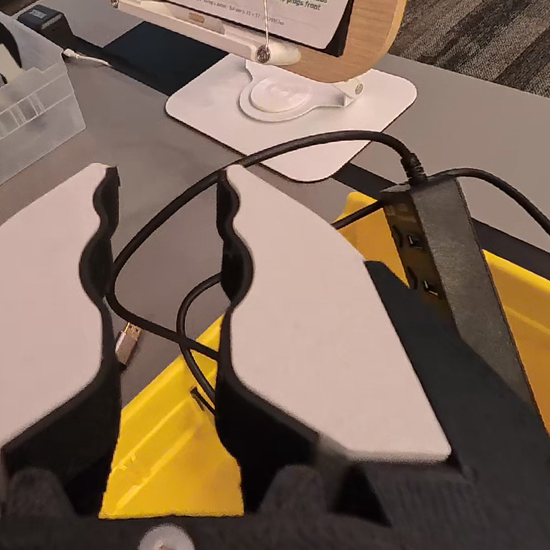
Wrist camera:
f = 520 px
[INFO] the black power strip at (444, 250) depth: 244 mm
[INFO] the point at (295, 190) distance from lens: 456 mm
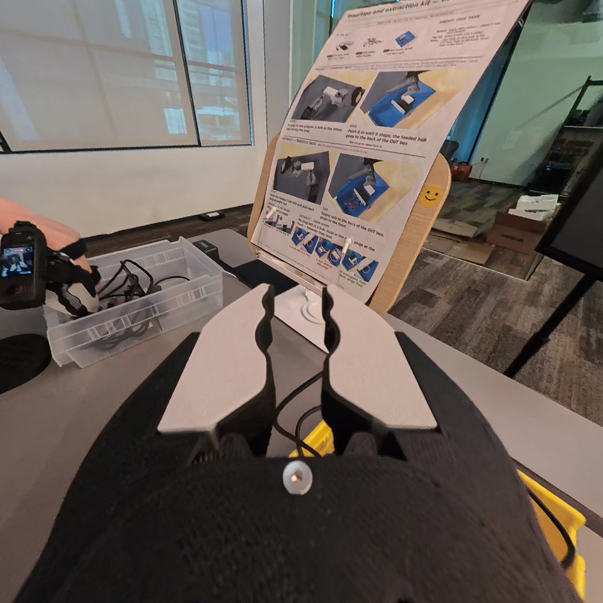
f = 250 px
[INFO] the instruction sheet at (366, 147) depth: 354 mm
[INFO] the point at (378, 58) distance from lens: 368 mm
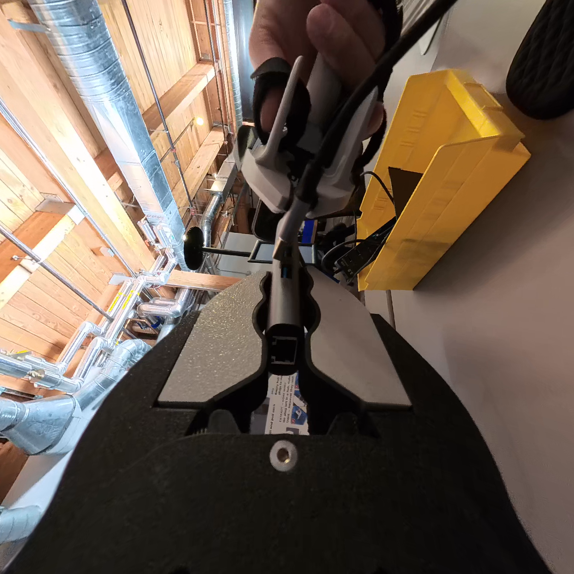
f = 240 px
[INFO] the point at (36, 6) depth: 1536 mm
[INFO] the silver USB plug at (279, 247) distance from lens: 118 mm
